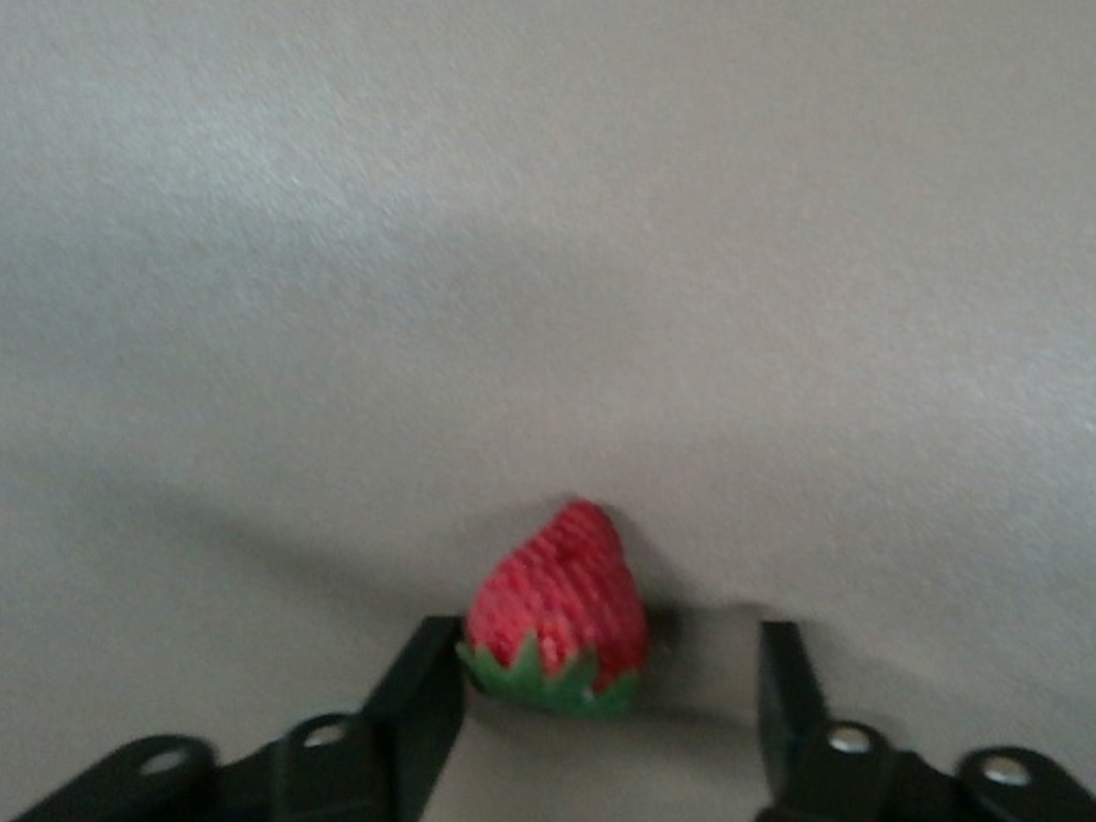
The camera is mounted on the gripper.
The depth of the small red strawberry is 13.2 cm.
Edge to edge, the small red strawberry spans 3.0 cm.
